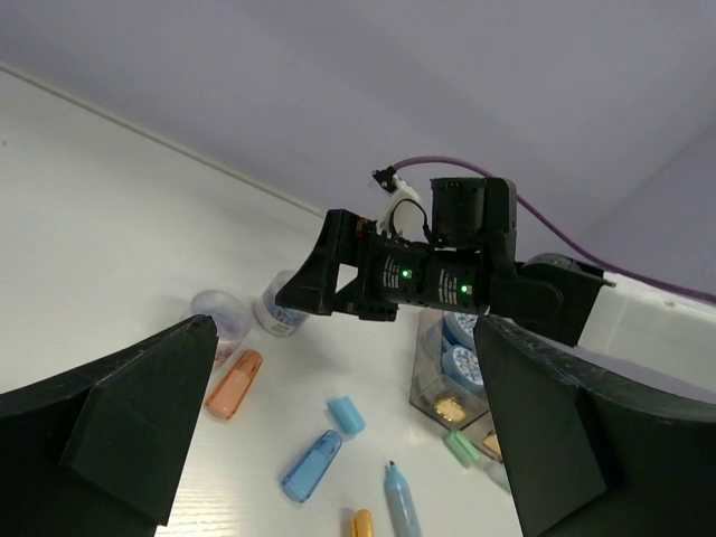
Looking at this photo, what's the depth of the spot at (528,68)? approximately 697 millimeters
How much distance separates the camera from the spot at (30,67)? approximately 566 millimeters
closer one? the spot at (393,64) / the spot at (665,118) the spot at (393,64)
